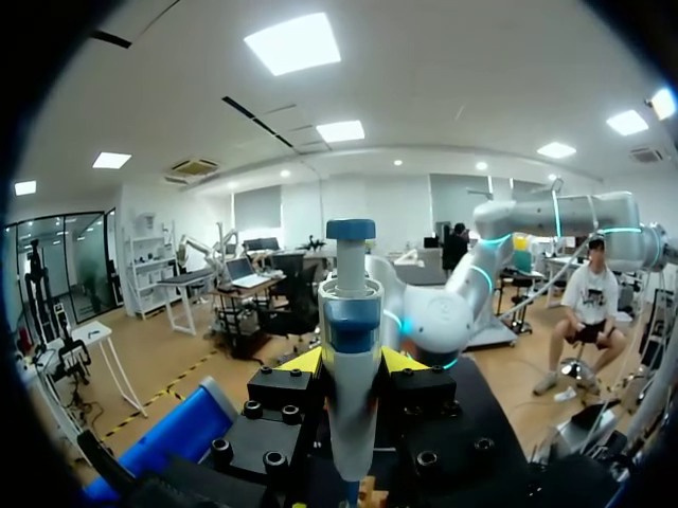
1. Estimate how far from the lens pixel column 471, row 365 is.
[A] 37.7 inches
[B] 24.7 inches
B
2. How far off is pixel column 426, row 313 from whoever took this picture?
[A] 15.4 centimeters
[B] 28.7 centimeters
B
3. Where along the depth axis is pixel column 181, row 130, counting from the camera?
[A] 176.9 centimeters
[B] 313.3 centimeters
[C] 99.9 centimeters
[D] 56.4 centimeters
A
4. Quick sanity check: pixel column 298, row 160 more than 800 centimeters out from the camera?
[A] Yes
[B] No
B
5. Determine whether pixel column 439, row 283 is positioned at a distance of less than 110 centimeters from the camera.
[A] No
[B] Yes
A
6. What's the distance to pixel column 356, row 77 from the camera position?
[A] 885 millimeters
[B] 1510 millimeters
B
